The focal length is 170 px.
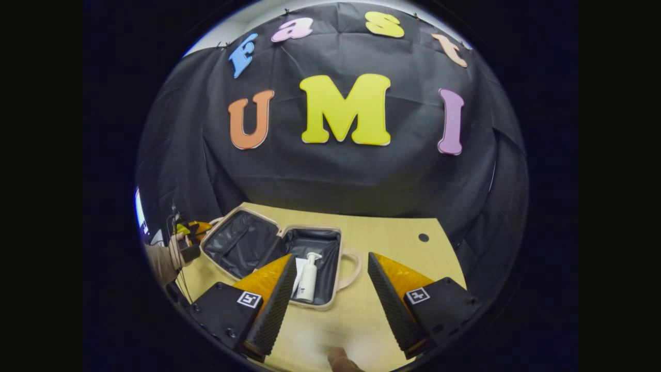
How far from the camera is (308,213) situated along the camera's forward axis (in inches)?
32.84

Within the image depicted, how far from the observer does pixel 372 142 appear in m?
0.612

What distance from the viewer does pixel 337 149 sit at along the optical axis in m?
0.661

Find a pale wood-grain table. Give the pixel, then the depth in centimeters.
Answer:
(392, 232), 67.3 centimeters

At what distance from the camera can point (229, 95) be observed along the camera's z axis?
64.3 cm

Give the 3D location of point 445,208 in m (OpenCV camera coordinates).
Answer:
(0.593, 0.041, 0.698)

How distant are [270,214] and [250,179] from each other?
0.245 m

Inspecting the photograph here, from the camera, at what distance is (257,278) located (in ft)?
0.336

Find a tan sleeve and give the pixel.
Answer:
(157, 263)

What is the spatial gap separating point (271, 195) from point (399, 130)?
0.691 metres

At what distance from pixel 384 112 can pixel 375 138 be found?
128 millimetres

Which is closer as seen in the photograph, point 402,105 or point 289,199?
point 402,105

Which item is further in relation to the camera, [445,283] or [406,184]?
[406,184]

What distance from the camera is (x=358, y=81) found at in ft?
1.634

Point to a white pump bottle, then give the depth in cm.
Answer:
[309,279], 43.8 cm

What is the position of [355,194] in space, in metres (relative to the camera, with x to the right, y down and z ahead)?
(0.124, -0.039, 0.746)

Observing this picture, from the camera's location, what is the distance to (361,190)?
73.0 centimetres

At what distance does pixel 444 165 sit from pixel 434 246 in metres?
0.392

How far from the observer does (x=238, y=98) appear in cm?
64.9

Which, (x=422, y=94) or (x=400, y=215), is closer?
(x=422, y=94)
